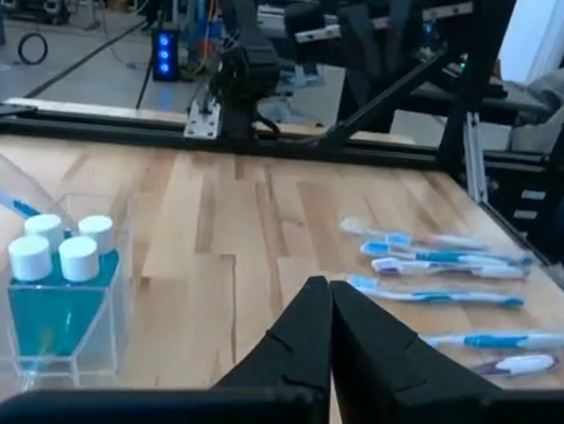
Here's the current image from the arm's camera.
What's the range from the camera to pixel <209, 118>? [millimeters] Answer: about 726 mm
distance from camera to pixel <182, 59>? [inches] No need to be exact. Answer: about 160 in
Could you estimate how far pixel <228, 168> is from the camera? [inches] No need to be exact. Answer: about 26 in
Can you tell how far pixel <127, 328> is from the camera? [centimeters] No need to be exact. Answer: about 34 cm
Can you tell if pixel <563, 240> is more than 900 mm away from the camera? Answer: yes
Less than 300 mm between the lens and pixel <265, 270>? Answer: no
